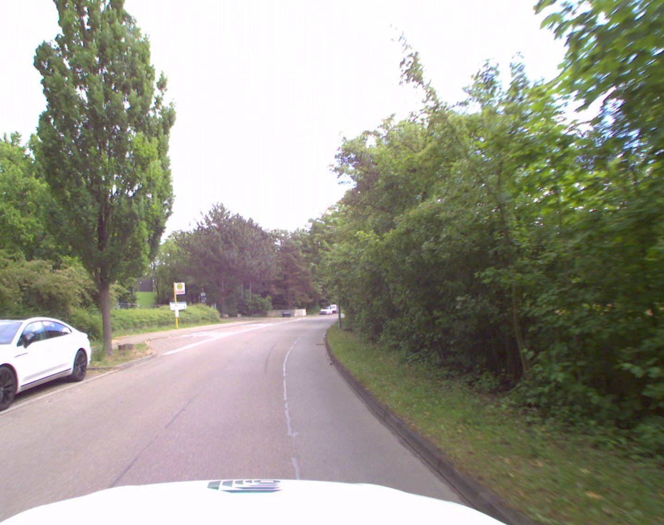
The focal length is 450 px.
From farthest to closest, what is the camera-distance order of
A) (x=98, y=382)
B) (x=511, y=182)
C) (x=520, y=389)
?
(x=98, y=382), (x=511, y=182), (x=520, y=389)

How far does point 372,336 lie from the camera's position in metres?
17.4

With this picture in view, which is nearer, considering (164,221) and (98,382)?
(98,382)

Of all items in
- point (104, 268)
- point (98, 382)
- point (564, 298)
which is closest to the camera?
point (564, 298)

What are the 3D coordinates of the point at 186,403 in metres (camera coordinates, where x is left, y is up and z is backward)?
(2.44, -2.31, -6.95)

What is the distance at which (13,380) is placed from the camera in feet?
19.8

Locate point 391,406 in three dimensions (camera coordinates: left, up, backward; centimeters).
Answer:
(-76, -200, -642)

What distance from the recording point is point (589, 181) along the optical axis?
573cm

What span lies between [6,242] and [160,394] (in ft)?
65.1

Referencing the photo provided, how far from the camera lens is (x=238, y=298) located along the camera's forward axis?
58872mm

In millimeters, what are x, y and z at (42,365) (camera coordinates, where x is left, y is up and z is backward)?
(5100, -1756, -6906)

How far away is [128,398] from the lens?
7160 mm

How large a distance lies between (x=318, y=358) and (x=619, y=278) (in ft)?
30.9

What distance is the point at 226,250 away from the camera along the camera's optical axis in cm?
5558

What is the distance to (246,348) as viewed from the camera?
55.5ft

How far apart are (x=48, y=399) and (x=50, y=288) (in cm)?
908

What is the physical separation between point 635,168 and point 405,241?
3.95 meters

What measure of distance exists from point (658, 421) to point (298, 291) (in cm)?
6528

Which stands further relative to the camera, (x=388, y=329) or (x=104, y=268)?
(x=388, y=329)

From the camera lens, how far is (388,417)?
6263mm

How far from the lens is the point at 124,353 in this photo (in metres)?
12.6

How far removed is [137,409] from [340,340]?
10.6m

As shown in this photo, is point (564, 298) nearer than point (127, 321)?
Yes
